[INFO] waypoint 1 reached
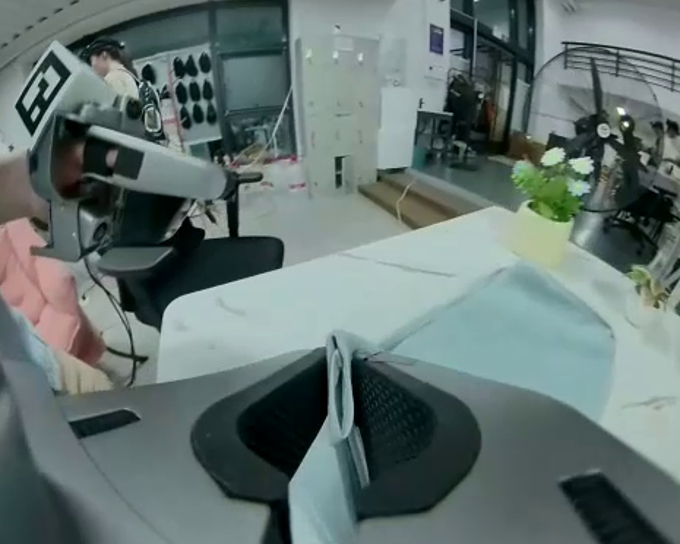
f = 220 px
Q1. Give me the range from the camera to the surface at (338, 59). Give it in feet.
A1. 5.5 feet

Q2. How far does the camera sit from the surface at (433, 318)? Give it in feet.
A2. 0.8 feet

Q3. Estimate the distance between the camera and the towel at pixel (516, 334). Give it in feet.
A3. 0.7 feet

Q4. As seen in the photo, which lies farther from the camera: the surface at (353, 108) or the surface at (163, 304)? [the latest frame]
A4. the surface at (353, 108)

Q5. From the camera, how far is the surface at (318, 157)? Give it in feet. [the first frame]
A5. 7.4 feet

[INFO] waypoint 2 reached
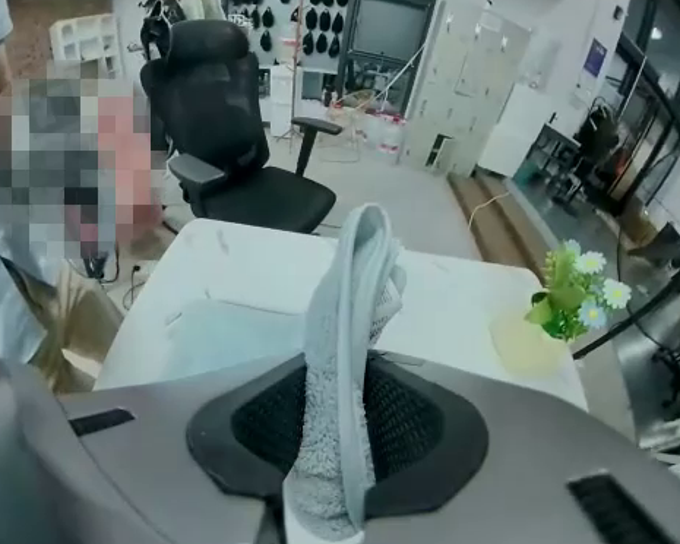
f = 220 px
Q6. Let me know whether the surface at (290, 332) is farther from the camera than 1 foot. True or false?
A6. false

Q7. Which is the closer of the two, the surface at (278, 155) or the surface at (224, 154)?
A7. the surface at (224, 154)

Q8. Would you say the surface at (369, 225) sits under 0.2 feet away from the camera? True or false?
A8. false

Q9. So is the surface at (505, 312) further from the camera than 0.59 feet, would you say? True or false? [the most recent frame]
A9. true

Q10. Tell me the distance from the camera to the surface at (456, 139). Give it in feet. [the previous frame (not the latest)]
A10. 10.4 feet

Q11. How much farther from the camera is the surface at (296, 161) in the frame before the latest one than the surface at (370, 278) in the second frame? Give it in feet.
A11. 7.0 feet

